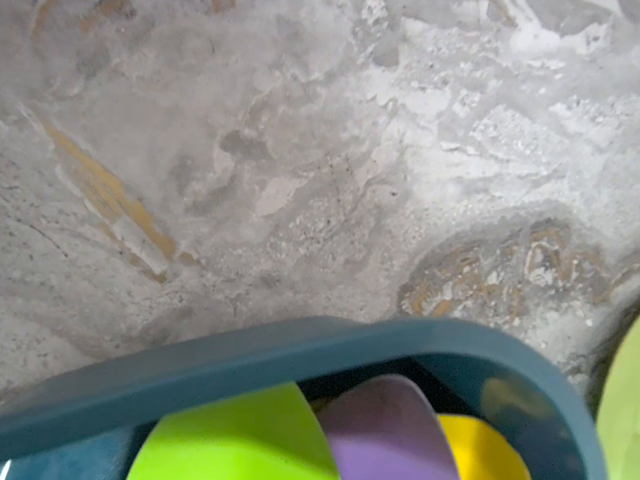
Who's closer to the camera, the spot at x=266, y=299 or the spot at x=488, y=57? Answer in JSON. Answer: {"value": "spot at x=266, y=299"}
Who's closer to the camera, the spot at x=272, y=130 or the spot at x=464, y=201? Answer in JSON. Answer: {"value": "spot at x=272, y=130"}
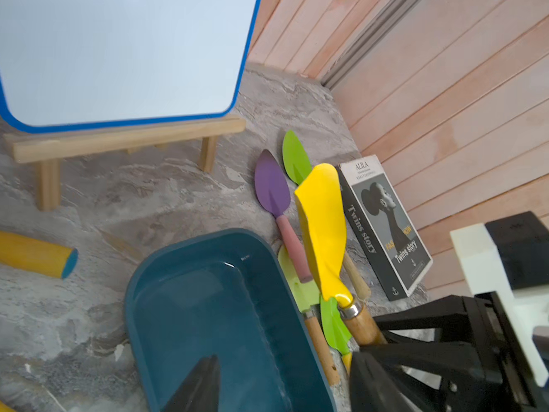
Who's closer to the camera, the spot at x=132, y=17 or the spot at x=260, y=216? Answer in JSON. Answer: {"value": "spot at x=132, y=17"}
Who's closer to the camera, the spot at x=183, y=138 or the spot at x=544, y=383? Answer in JSON. Answer: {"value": "spot at x=544, y=383"}
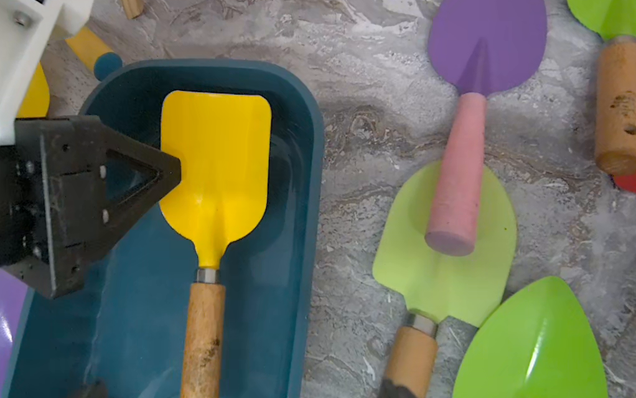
Who's closer to the camera, the spot at x=203, y=23 or the spot at x=66, y=197? Answer in JSON. Answer: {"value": "spot at x=66, y=197"}
Who's closer to the camera, the spot at x=85, y=393 or the spot at x=395, y=247? Answer in JSON. Answer: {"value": "spot at x=85, y=393"}
